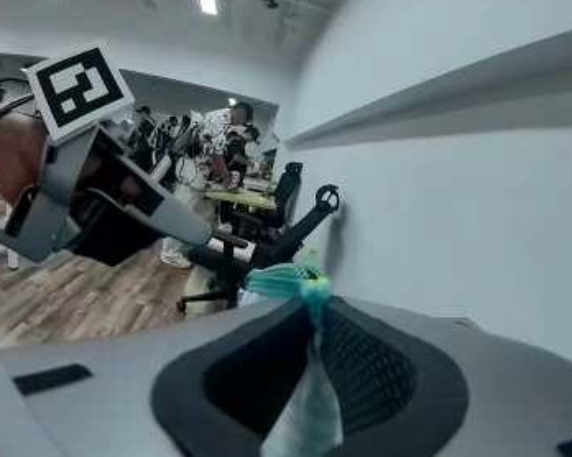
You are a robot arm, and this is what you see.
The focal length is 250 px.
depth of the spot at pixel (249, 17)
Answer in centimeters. 284.6 cm
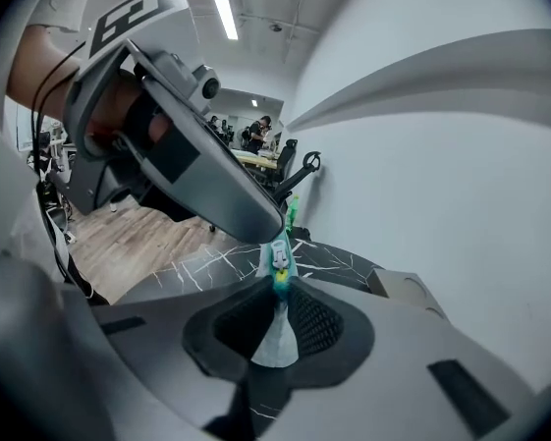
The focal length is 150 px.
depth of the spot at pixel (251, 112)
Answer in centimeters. 370.3 cm
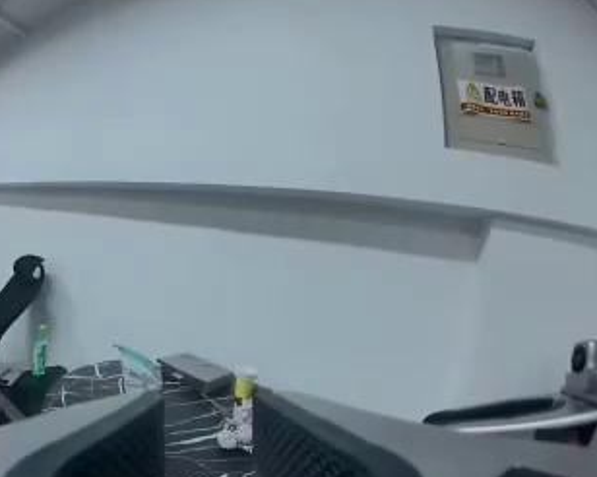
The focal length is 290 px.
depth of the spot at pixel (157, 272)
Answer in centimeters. 122.7 cm
